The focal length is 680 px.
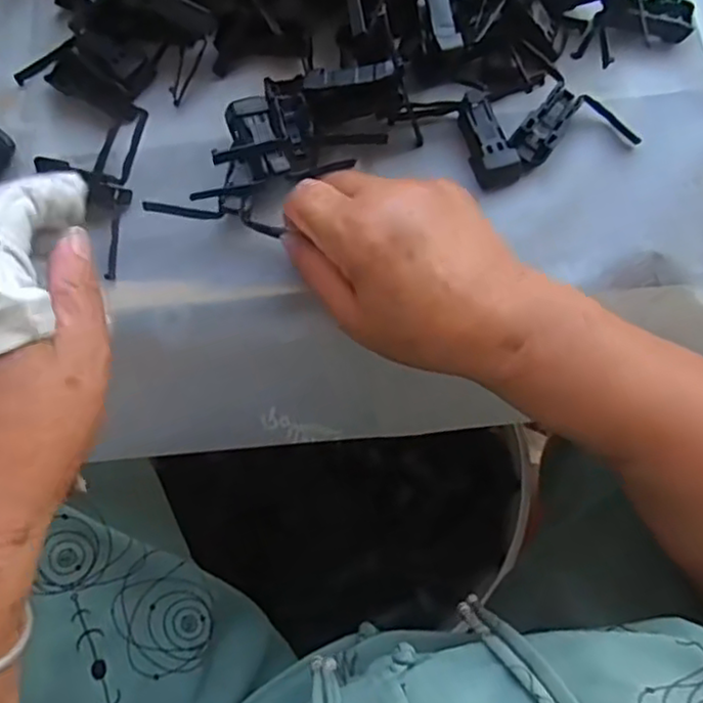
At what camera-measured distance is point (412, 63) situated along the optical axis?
1.157 ft

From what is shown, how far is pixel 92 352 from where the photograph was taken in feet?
0.82

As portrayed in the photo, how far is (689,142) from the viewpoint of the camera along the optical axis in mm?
336

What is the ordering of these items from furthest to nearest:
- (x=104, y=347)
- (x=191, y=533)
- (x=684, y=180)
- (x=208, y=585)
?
(x=191, y=533), (x=208, y=585), (x=684, y=180), (x=104, y=347)

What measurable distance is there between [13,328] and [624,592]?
330mm

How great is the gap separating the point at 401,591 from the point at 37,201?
0.35 metres

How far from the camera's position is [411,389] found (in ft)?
1.15

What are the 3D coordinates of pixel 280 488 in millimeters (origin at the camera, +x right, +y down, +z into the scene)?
(-49, 95, 481)

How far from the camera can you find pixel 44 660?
340 mm

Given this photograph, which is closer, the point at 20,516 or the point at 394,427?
the point at 20,516

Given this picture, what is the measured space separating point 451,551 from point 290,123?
0.32m

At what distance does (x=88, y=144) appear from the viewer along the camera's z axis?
0.35 metres

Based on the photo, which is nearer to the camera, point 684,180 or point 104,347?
point 104,347

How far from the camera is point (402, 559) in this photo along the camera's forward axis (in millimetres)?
483

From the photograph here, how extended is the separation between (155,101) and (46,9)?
9.0 centimetres

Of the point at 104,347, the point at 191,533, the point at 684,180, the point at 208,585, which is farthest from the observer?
the point at 191,533

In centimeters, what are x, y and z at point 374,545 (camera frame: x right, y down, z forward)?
(1.5, 13.4, 48.3)

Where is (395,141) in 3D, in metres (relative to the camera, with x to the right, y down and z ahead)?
(0.023, -0.109, 0.347)

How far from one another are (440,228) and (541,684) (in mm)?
172

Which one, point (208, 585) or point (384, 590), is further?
point (384, 590)

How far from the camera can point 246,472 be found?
47.9 centimetres

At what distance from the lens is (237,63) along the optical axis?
35.7 cm

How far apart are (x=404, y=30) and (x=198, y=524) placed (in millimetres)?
336
